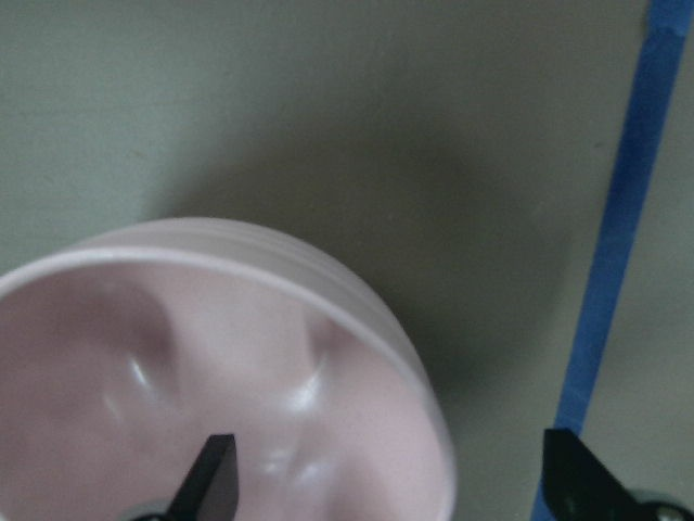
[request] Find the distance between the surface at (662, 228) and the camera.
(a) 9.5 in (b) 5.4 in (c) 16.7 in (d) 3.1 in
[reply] b
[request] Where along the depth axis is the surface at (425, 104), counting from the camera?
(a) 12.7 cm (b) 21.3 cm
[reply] a
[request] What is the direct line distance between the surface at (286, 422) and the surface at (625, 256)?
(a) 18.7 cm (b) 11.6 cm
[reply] b
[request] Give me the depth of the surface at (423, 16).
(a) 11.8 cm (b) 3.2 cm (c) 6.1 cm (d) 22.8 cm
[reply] a
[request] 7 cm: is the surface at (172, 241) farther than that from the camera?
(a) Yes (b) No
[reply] a
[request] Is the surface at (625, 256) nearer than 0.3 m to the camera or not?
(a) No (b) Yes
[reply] b
